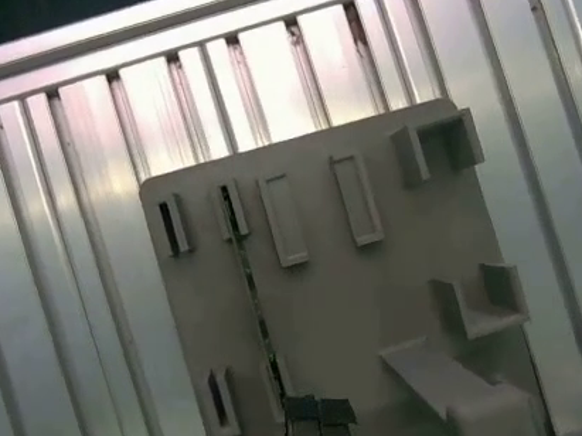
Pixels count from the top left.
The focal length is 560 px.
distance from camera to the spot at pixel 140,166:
35.2 centimeters
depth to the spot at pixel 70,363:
34.8 centimeters
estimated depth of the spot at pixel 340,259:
34.8 centimeters
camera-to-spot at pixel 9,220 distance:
34.6 centimeters
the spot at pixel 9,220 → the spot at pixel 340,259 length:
20.8 centimeters
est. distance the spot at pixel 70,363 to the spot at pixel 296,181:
18.1 centimeters
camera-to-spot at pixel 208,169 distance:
34.6 centimeters
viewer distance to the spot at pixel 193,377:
34.4 centimeters
